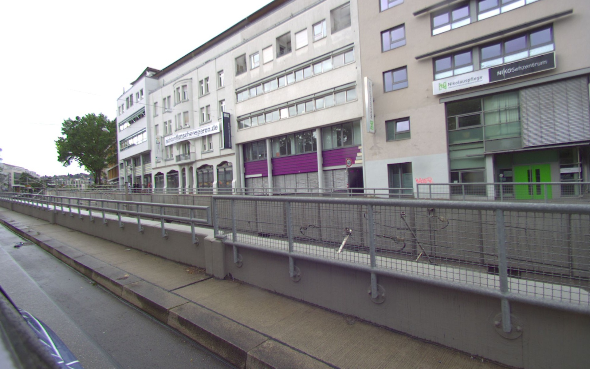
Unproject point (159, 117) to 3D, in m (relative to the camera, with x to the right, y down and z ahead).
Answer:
(-19.54, -9.58, 45.89)

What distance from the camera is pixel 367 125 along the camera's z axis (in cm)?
2270

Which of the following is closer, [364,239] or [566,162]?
[364,239]

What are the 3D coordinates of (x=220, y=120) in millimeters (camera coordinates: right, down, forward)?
(-8295, -7230, 36334)

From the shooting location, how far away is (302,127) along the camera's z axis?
28.3m

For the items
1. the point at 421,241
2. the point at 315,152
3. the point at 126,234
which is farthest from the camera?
the point at 315,152

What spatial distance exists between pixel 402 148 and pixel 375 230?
42.1ft

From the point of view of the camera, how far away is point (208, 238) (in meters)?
18.7

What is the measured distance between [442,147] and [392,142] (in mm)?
3464

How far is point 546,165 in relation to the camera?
1861 cm

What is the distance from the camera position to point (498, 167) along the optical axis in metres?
20.2

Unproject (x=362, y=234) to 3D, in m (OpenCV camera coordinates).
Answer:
(2.76, 1.91, 11.73)

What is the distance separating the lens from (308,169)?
28.8m

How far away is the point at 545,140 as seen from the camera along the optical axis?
17538 millimetres

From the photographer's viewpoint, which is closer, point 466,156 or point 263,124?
point 466,156

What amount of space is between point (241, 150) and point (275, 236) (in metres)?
21.2

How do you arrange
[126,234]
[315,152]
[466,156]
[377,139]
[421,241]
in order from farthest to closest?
[315,152]
[377,139]
[466,156]
[421,241]
[126,234]

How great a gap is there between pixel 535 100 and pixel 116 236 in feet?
72.0

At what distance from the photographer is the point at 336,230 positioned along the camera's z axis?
12.5 m

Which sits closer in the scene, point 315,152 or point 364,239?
point 364,239

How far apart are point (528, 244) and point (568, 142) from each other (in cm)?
1300

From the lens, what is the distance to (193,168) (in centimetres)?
4001

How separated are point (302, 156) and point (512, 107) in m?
16.4
